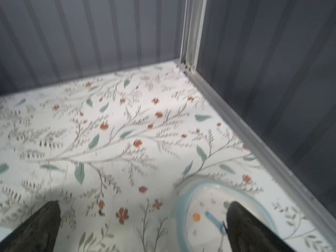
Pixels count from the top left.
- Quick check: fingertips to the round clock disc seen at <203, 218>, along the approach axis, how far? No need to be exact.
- 5 cm
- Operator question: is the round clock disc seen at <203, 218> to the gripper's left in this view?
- No
